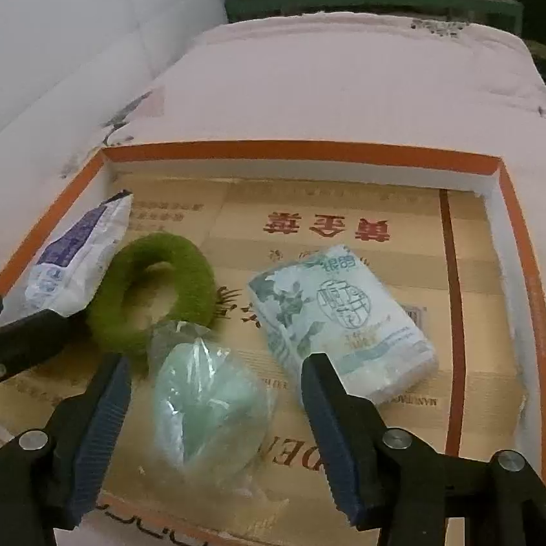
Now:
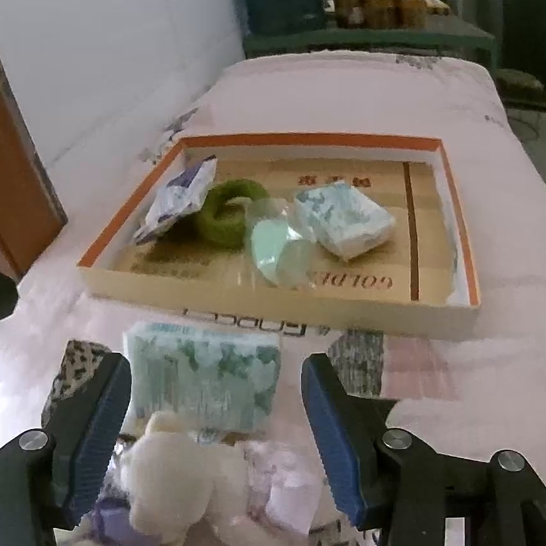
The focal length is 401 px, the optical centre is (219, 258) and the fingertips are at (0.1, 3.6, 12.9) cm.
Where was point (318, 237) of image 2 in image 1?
[285, 377]
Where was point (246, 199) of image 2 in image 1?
[177, 266]
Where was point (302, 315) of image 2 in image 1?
[240, 532]
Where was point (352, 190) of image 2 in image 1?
[355, 269]
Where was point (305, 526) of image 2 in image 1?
out of view
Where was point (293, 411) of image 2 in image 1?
out of view
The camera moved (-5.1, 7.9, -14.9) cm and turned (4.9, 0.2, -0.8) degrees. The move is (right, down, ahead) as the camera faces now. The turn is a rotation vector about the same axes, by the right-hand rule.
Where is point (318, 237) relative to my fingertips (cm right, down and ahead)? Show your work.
Same point in image 1: (285, 377)
Lens distortion: small
Corrected for the turn = (285, 377) rotated by (-4.9, -0.2, 0.8) degrees = (284, 416)
Disparity in y = 416 - 237 = 179 px
Pixels from centre = 416 - 258 = 158 px
Depth = (focal length × move down - pixels from centre × move ahead) / disparity = (401 × 7.9 - 158 × (-14.9)) / 179 = (3167.9 - (-2354.2)) / 179 = 5522.1 / 179 = 30.8 cm
Right of the camera ≈ 7.8 cm
Down from the camera ≈ -1.6 cm
From the fingertips = (right, down, depth) - fingertips = (7.8, -1.6, 30.8) - (0.1, 3.6, 12.9) = (7.7, -5.2, 17.9) cm
Is that point where the fingertips would close? no
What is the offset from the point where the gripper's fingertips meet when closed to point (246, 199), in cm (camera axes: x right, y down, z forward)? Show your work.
Same point in image 1: (177, 266)
Lens distortion: small
Corrected for the turn = (177, 266) rotated by (-4.9, -0.2, 0.8) degrees = (175, 300)
Disparity in y = 300 - 199 = 101 px
Pixels from centre = 300 - 258 = 42 px
Depth = (focal length × move down - pixels from centre × move ahead) / disparity = (401 × 7.9 - 42 × (-14.9)) / 101 = (3167.9 - (-625.8)) / 101 = 3793.7 / 101 = 37.6 cm
Right of the camera = (x - centre x) × depth / focal length = (246 - 219) × 37.6 / 401 = 2.5 cm
Down from the camera = (y - centre y) × depth / focal length = (199 - 258) × 37.6 / 401 = -5.5 cm
From the fingertips = (right, down, depth) - fingertips = (2.5, -5.5, 37.6) - (0.1, 3.6, 12.9) = (2.4, -9.1, 24.7) cm
Is that point where the fingertips would close? no
